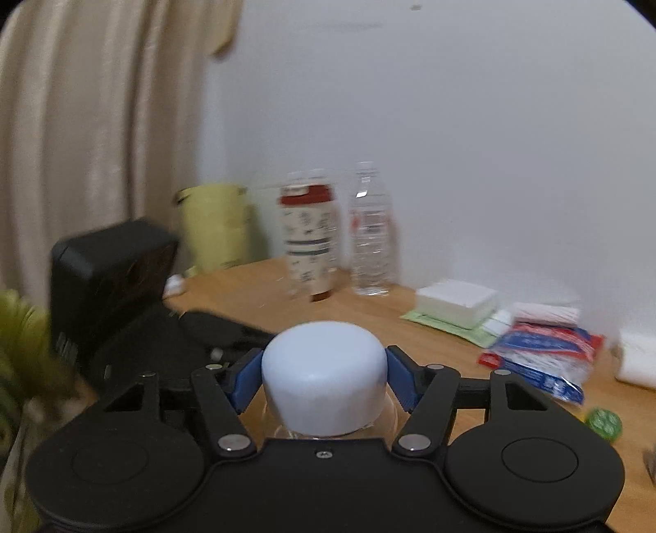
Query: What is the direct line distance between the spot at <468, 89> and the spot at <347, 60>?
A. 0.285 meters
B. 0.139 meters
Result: A. 0.285 meters
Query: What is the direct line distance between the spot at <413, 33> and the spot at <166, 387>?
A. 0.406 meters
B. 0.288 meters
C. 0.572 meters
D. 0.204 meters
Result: C. 0.572 meters
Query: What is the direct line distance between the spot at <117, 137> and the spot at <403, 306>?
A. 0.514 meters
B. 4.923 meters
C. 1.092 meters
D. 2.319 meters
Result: C. 1.092 meters
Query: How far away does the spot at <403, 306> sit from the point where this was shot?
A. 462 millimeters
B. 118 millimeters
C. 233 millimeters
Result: A. 462 millimeters
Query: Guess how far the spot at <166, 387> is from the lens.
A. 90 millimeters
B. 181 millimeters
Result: A. 90 millimeters
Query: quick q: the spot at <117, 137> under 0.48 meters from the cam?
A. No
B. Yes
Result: A. No
